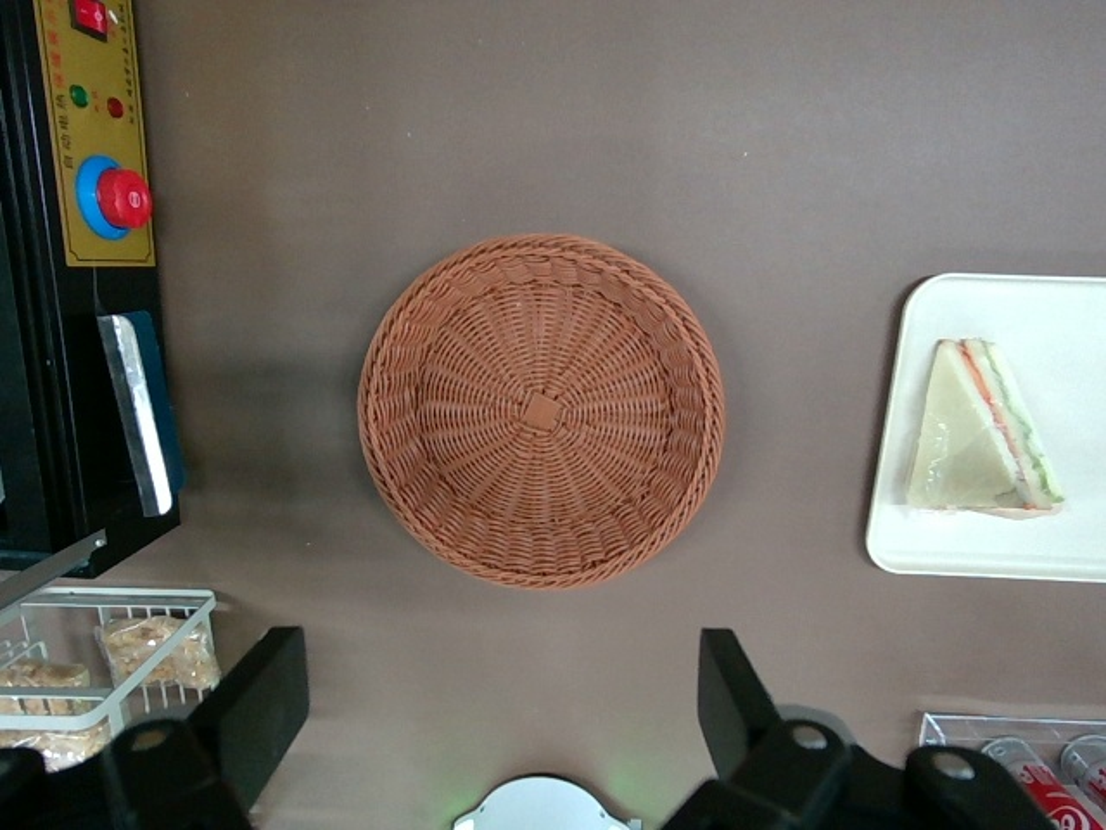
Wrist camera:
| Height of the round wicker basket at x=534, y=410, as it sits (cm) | 5.5 |
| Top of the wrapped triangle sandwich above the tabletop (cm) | 10.0 |
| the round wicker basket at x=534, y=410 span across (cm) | 29.1 |
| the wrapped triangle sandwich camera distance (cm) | 53.4 |
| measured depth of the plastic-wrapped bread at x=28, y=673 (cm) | 61.8 |
